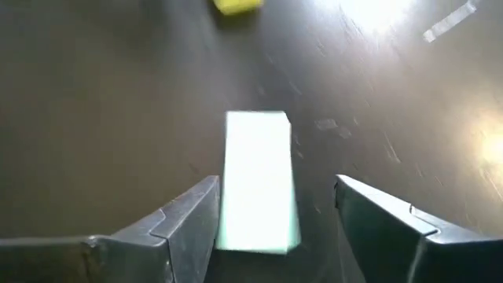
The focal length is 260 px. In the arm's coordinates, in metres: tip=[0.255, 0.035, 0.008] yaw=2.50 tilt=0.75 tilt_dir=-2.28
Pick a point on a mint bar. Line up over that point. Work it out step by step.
Mint bar: pixel (258, 181)
Going straight down, the gripper lands at: (277, 190)
Offset right in the image: about -0.009 m
Offset up in the image: about 0.004 m
Image right, in the arm's axes = (cos(yaw), sin(yaw)) = (cos(2.50), sin(2.50)) = (-0.801, 0.598)
Image up, in the arm's axes = (-sin(yaw), cos(yaw)) = (-0.598, -0.801)
Move = offset right * image right + offset up * image up = -0.009 * (-0.801, 0.598) + 0.004 * (-0.598, -0.801) = (0.005, -0.009) m
New position = tip + move = (0.255, 0.035) + (0.005, -0.009) = (0.260, 0.026) m
Length of the move = sqrt(0.005^2 + (-0.009)^2) = 0.010 m
Lined up already (within 0.02 m)? 0.010 < 0.02, so yes
